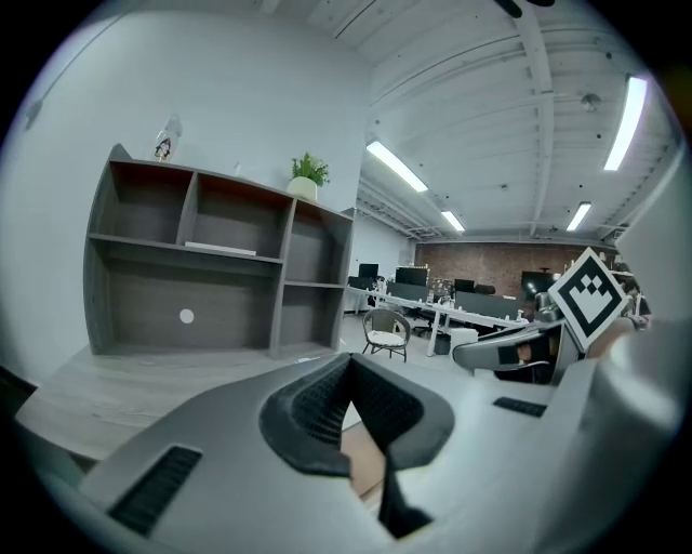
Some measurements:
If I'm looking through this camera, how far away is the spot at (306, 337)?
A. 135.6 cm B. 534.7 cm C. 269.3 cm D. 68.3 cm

D

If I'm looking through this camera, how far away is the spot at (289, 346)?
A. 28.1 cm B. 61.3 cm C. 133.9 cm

B

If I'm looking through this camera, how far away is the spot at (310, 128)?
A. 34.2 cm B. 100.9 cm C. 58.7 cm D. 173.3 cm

C

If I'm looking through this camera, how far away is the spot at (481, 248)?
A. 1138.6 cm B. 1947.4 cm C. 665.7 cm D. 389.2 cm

D

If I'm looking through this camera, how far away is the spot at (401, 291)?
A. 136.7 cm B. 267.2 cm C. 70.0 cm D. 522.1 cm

B

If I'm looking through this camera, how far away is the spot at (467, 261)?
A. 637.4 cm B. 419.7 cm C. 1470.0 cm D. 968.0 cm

B

